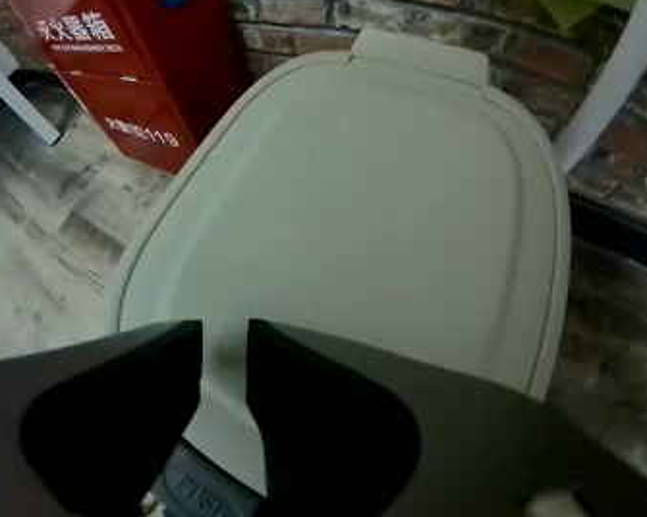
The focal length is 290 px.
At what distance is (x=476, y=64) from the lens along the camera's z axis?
0.178 metres

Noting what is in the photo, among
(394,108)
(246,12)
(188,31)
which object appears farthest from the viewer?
(246,12)

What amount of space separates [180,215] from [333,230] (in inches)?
3.10

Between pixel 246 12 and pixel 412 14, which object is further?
pixel 246 12

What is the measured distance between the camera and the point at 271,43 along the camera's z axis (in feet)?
1.296

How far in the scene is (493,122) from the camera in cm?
15.6

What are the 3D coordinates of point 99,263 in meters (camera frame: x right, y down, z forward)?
(-0.485, 0.036, 0.530)

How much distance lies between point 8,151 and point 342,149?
129.1 cm

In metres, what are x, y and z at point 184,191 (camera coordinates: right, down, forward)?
(-0.074, -0.034, 0.143)

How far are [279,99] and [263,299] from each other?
0.395ft

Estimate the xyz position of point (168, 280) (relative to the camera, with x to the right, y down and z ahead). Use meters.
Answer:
(-0.073, 0.014, 0.130)

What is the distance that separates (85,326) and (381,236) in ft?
2.102

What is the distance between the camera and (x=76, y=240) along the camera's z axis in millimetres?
543

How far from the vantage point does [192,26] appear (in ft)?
0.930

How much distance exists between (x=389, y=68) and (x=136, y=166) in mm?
682

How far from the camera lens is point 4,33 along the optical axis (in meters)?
0.470

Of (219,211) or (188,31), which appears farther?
(188,31)

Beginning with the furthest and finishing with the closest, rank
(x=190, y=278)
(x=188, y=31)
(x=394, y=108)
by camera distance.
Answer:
(x=188, y=31) → (x=394, y=108) → (x=190, y=278)

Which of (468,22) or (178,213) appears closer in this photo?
(178,213)

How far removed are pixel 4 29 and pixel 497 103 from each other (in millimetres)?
1562

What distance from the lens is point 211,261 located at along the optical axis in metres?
0.134

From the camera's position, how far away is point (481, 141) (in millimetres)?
151

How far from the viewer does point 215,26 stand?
324 millimetres
